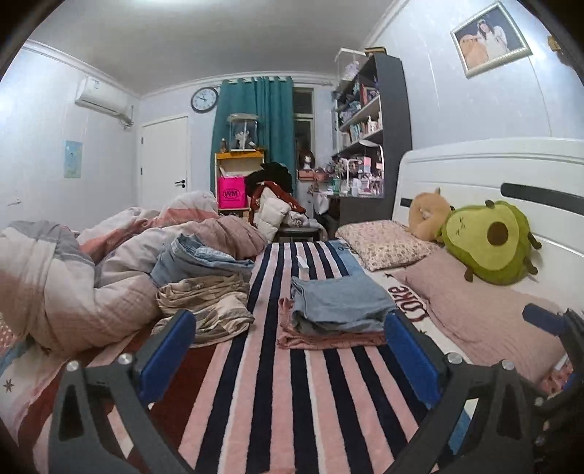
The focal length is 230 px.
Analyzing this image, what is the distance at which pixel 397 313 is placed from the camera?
0.334 ft

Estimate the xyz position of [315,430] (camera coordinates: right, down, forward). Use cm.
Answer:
(3.8, 28.4, 25.5)

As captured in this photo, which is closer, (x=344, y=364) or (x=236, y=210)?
(x=344, y=364)

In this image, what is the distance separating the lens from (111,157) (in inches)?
81.88

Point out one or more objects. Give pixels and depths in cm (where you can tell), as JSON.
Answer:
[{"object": "avocado plush", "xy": [489, 244]}, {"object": "tan plush", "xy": [427, 214], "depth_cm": 98.6}, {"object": "striped blanket", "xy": [277, 393], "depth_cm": 33.6}, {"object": "crumpled duvet", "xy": [73, 269]}, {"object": "white headboard", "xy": [473, 172], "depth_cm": 71.3}]

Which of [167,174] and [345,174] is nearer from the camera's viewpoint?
[345,174]

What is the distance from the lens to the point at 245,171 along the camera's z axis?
2.747m

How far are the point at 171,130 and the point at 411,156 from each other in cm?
311.3

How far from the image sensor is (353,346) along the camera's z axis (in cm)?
46.4

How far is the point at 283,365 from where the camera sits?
0.414 m

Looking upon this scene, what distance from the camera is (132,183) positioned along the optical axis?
266.2 cm

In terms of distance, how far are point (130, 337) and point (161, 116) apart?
11.202ft

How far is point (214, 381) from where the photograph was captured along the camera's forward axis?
35.3 centimetres

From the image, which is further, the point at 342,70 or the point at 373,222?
the point at 342,70

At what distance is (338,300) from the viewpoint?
0.535 meters

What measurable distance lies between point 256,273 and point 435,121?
1.416 m

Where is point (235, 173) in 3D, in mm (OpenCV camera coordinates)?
(-707, -942, 2745)

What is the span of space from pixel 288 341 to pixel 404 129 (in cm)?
162.4
